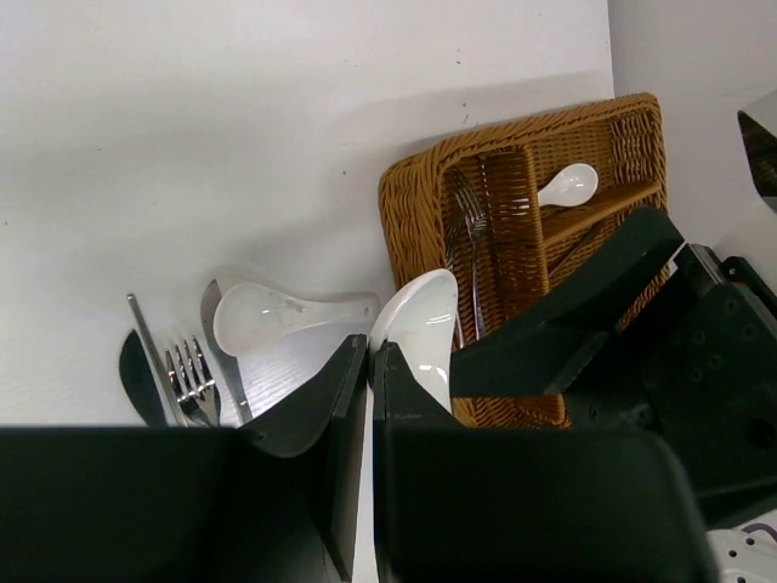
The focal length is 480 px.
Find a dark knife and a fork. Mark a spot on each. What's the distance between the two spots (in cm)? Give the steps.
Dark knife: at (211, 296), depth ≈ 27.9 cm
Fork: at (196, 389), depth ≈ 27.7 cm
Difference across the image ≈ 5.4 cm
Depth difference = 27.9 - 27.7 = 0.2 cm
Total distance = √(difference across the image² + depth difference²) = √(5.4² + 0.2²) = 5.4 cm
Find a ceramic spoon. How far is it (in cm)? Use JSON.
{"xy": [417, 318], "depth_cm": 15.9}
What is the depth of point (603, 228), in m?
0.576
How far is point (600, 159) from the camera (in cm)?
55.3
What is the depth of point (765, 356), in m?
0.133
